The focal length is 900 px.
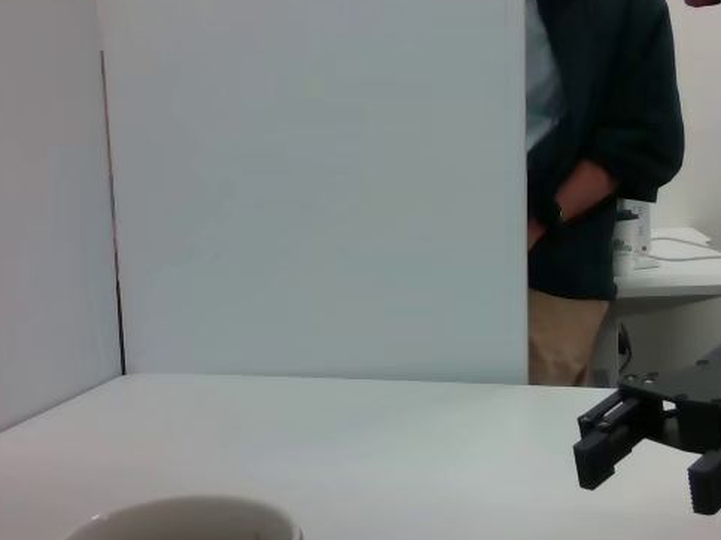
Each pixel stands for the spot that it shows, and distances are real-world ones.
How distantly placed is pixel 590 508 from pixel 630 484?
4.8 cm

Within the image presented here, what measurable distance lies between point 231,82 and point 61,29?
0.491ft

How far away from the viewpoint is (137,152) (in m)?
0.837

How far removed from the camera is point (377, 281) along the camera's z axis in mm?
815

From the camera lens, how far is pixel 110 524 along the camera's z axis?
307mm

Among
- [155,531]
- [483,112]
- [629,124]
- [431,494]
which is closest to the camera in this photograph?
[155,531]

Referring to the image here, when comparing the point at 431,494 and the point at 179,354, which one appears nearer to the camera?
the point at 431,494

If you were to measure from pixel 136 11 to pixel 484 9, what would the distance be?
0.311 metres

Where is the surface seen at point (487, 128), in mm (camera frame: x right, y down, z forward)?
(108, -121, 778)

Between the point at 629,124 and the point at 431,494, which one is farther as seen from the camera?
the point at 629,124

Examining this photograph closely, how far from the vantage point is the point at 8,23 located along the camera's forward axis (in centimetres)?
70.4

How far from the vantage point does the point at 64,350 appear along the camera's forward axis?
0.778m

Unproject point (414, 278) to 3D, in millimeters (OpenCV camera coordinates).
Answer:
(48, 8, 808)

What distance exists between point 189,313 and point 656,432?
1.769 ft

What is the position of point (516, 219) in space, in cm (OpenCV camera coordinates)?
(13.3, -4.4, 78.5)

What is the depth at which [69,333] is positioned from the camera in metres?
0.783

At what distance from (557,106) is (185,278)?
63.2cm

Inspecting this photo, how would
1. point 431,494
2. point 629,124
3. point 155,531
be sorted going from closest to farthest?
point 155,531 < point 431,494 < point 629,124

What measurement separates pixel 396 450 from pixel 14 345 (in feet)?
1.037

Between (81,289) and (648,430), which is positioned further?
(81,289)

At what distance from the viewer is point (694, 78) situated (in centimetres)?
199.9

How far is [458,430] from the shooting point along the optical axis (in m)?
0.675

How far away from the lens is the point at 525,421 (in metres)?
0.689
